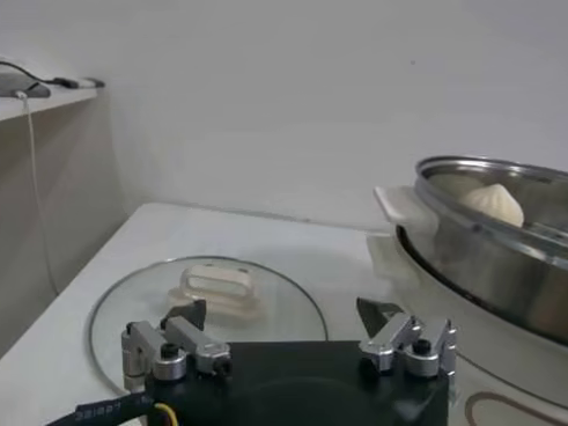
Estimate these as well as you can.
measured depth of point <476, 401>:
32.7 cm
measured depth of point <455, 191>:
49.1 cm
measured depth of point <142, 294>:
48.5 cm
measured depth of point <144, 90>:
69.6 cm
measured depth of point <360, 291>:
57.6 cm
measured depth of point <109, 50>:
67.2 cm
